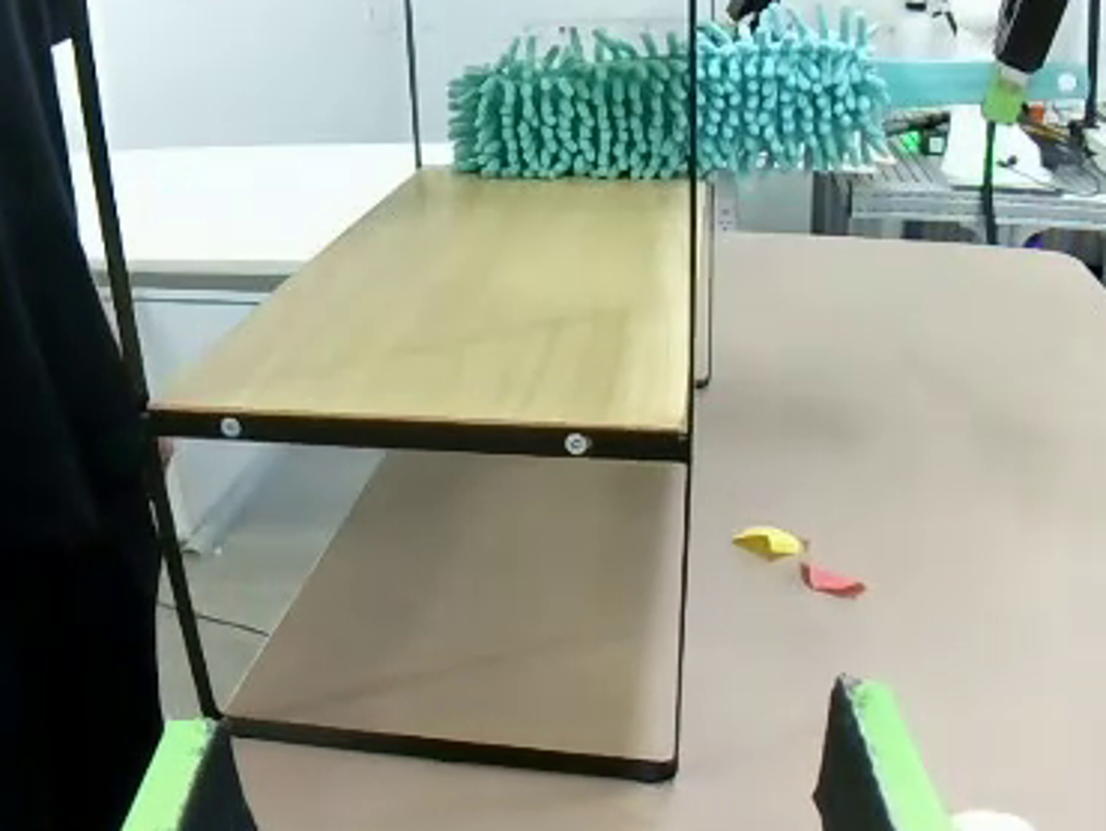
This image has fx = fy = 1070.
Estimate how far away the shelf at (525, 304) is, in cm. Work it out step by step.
True span ≈ 18.9 cm
Edge pixels: (267, 297), (688, 309)
Span in the image = sqrt((688 - 267)^2 + (309 - 297)^2) = 421 px
Distance from the camera = focal length * true span / span in the image = 1070 * 18.9 / 421 = 48.0 cm
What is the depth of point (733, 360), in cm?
79.5
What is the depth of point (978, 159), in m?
1.94
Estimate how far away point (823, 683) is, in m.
0.47
